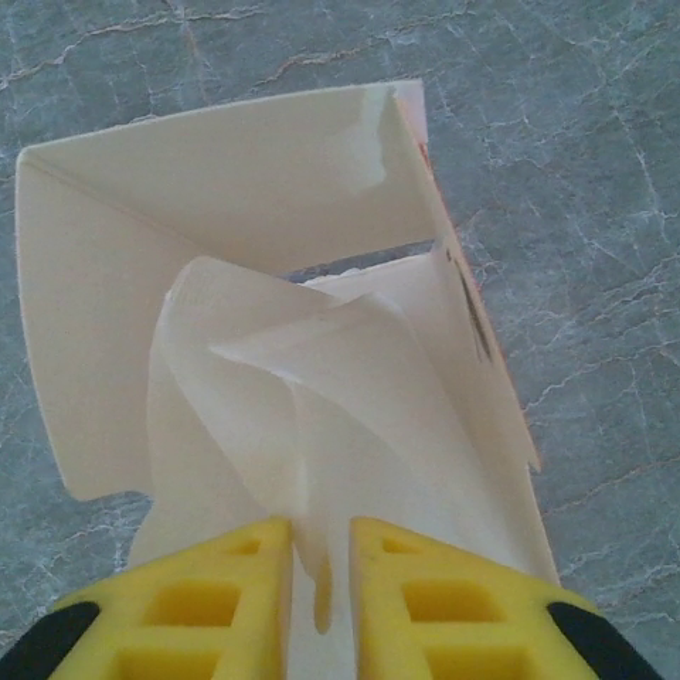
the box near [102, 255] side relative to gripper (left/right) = left
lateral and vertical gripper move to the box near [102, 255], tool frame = 3.2 cm left; 4.7 cm up
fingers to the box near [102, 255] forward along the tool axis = 1.0 cm
